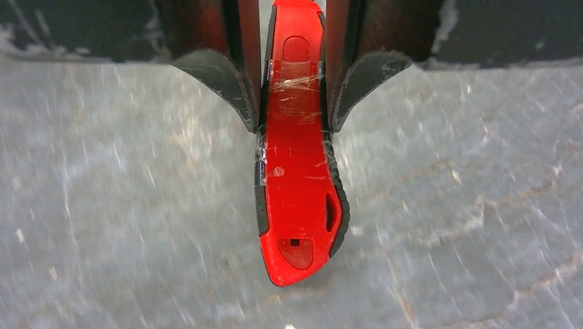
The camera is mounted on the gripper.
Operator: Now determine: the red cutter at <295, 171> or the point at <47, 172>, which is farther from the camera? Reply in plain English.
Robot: The point at <47, 172> is further.
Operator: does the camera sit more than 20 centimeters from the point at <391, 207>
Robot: no
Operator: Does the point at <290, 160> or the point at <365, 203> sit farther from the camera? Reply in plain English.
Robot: The more distant is the point at <365, 203>.
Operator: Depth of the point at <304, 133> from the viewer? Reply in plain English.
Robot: Maybe 13 centimeters.
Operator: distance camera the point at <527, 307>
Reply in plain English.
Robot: Estimated at 13 centimeters.
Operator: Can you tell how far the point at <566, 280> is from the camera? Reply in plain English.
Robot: It's about 14 centimeters away.
